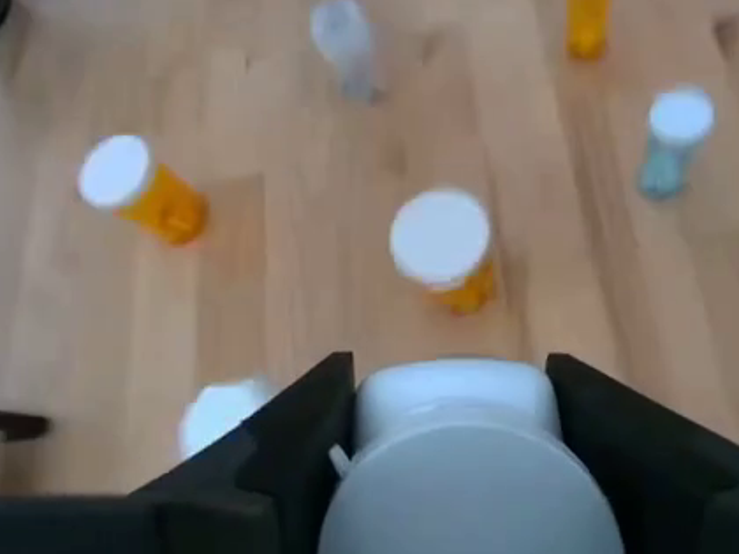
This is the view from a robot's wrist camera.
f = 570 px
1. Please determine whether the spot at pixel (704, 292) is closer to the camera than the spot at pixel (324, 180).
a: Yes
b: No
a
2. Please determine whether the spot at pixel (673, 269) is closer to the camera than the spot at pixel (470, 160).
a: Yes
b: No
a
3. Please determine whether the spot at pixel (356, 500) is closer to the camera than the spot at pixel (453, 97).
a: No
b: Yes
b
4. Along the viewing direction, how far away is the spot at pixel (62, 454)?
a: 32.9 in
b: 50.7 in
c: 13.8 in
d: 21.3 in
c
5. Give me the direct distance from the spot at pixel (673, 269) to the spot at pixel (453, 97).
a: 13.7 in
b: 29.1 in
c: 6.5 in
d: 61.4 in
c
